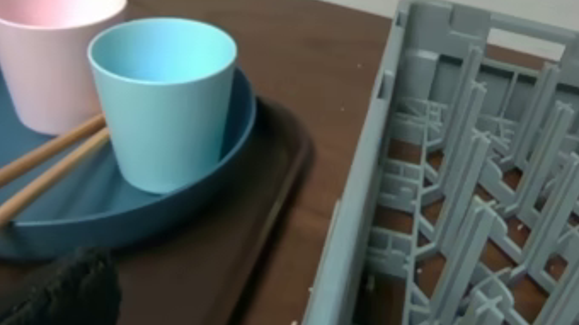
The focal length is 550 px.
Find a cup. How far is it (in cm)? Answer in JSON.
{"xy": [160, 57], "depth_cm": 32.1}
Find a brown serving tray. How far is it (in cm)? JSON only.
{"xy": [186, 271], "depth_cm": 28.3}
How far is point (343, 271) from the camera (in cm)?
18.1
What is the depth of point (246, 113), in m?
0.331
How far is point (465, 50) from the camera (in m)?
0.415
